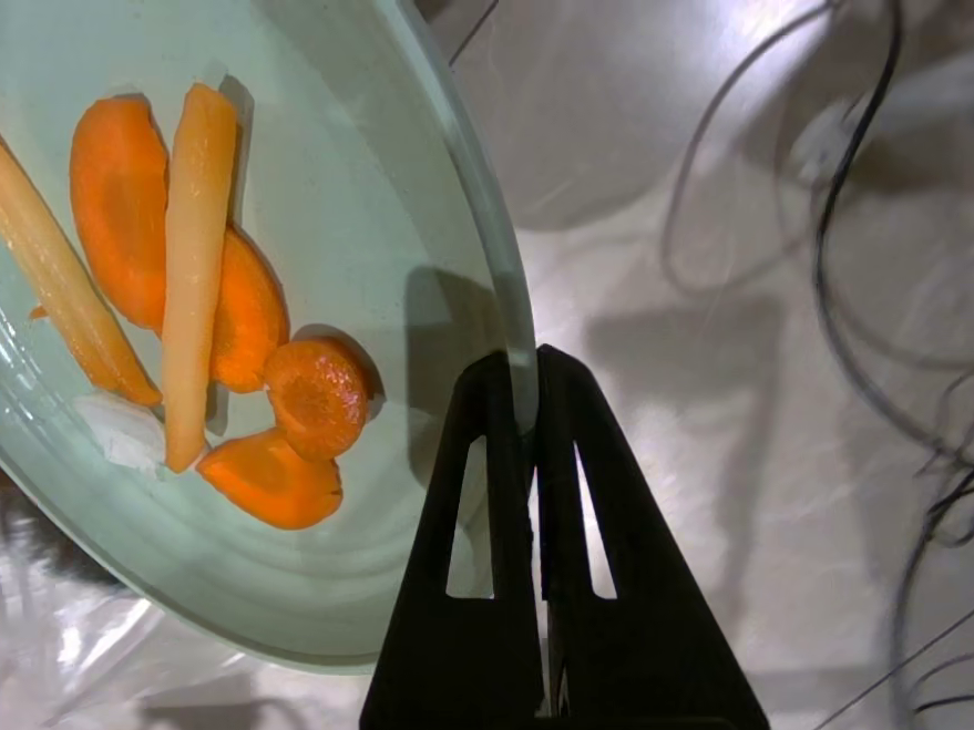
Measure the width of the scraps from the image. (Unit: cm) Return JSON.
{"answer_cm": 1.1}
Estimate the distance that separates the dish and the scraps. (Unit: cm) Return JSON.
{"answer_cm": 4.3}
